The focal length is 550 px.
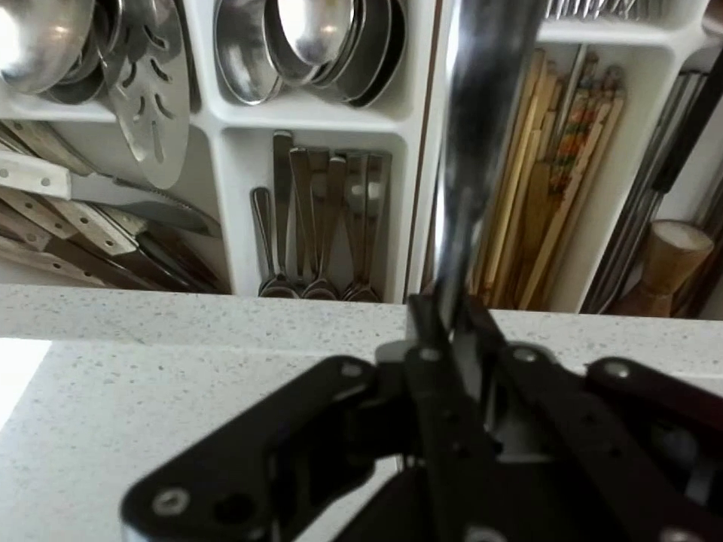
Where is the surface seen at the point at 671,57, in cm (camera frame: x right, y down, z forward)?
(16.5, -11.4, 30.1)

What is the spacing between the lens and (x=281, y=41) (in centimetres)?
30.7

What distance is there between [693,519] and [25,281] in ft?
1.649

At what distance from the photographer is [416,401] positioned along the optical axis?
0.104 meters

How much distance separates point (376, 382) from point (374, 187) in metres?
0.286

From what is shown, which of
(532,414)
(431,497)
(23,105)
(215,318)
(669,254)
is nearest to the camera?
(431,497)

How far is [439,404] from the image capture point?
0.335ft

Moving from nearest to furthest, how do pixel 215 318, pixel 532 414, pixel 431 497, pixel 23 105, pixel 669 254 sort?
pixel 431 497
pixel 532 414
pixel 215 318
pixel 23 105
pixel 669 254

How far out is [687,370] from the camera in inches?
10.82

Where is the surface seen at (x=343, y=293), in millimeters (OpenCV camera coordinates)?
(-15, 20, 473)

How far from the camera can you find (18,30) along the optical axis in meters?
0.290

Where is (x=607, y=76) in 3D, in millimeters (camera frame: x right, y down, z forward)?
(145, -115, 333)

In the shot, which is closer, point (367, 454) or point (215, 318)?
point (367, 454)

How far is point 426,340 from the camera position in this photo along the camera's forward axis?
0.139m

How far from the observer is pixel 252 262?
440mm

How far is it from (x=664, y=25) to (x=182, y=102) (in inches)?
10.35

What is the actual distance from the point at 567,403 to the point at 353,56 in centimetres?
26.1

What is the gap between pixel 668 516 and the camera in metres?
0.074

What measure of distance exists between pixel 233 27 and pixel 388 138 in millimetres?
116

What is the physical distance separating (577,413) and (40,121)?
37.2cm

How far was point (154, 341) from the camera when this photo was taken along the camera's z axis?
0.267m

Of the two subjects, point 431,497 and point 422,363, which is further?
point 422,363
